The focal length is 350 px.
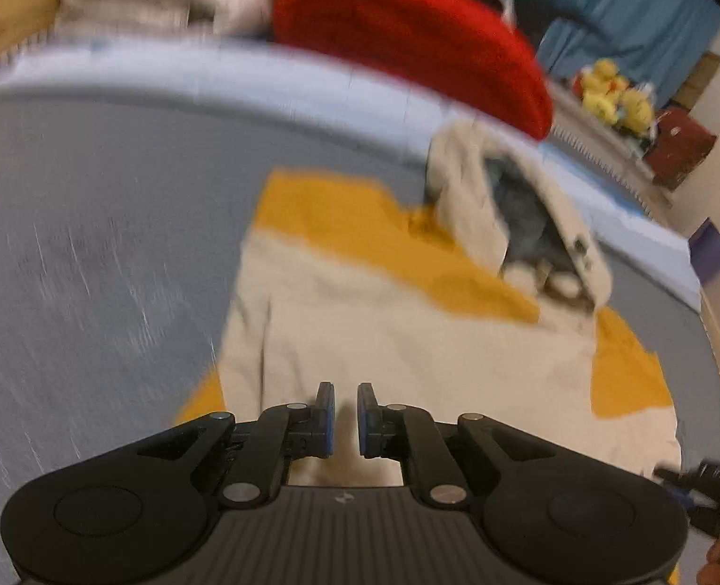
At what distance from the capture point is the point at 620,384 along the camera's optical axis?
0.324 meters

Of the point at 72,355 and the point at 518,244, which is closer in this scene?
the point at 72,355

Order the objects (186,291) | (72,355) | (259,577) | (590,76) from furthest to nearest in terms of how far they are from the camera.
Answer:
(590,76), (186,291), (72,355), (259,577)

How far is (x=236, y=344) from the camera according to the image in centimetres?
21.1

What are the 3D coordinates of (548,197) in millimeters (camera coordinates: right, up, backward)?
(269, 136, -434)

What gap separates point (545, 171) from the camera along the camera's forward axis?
0.460 m

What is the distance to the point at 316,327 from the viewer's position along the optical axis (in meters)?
0.240

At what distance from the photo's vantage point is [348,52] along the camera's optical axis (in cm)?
52.0

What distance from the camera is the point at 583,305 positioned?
1.189 ft

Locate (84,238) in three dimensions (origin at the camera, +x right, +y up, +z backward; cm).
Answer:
(-24.5, 5.2, -23.9)

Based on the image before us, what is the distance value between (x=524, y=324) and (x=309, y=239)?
0.217 metres

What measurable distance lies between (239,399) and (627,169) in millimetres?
1550

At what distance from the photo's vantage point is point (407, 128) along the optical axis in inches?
19.35

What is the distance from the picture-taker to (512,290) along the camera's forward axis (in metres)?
0.313

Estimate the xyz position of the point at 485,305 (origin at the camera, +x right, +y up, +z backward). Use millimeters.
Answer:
(113, -11, -299)

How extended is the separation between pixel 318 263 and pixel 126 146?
0.953ft

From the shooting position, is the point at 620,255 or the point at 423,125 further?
the point at 620,255

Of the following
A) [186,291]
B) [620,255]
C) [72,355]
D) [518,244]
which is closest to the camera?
[72,355]

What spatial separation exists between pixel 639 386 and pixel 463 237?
32.5 cm

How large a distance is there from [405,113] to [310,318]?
415 mm

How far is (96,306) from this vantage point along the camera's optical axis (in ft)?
0.699

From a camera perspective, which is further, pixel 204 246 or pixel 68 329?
pixel 204 246

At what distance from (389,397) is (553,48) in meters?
1.942
